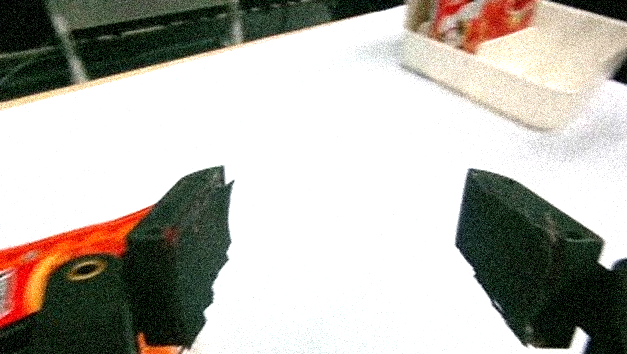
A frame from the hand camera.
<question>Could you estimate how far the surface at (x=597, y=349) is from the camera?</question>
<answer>roughly 6.5 centimetres</answer>
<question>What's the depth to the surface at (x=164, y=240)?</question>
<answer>roughly 6.6 centimetres</answer>
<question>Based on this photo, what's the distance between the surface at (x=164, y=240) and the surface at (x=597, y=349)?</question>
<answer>roughly 7.9 centimetres</answer>
